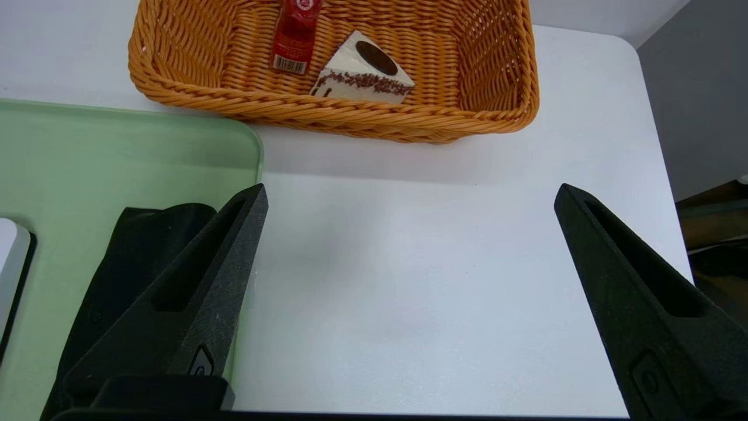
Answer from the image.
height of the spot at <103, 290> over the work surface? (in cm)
3.5
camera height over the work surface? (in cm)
31.3
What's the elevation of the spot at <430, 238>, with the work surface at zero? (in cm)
0.0
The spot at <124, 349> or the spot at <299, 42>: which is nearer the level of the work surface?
spot at <299, 42>
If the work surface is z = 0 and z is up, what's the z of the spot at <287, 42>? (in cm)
6.1
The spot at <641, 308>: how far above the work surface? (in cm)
24.3
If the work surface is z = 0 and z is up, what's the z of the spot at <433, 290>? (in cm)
0.0
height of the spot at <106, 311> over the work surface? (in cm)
3.7
